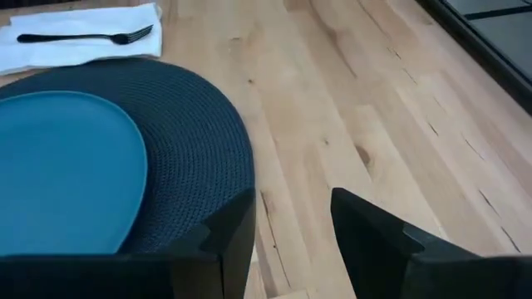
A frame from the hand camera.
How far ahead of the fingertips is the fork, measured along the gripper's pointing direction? The fingertips would come level with the fork after a forward move of 0.338 m.
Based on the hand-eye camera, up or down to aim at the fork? Aiming the end effector at the fork requires, in the camera image, a move up.
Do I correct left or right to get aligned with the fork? Compared with the jaws, the fork is off to the left.
